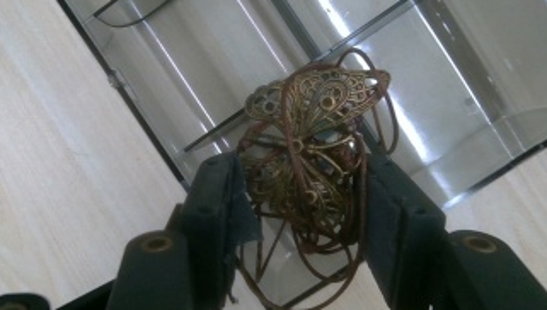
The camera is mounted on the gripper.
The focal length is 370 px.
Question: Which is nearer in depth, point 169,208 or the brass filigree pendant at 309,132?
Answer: brass filigree pendant at 309,132

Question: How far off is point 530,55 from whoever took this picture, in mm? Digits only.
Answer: 155

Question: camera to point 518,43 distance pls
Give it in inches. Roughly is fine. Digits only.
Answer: 6

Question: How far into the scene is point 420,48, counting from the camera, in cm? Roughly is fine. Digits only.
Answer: 16

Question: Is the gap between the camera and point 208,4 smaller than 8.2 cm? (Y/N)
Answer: N.

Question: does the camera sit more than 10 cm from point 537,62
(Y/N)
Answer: Y.

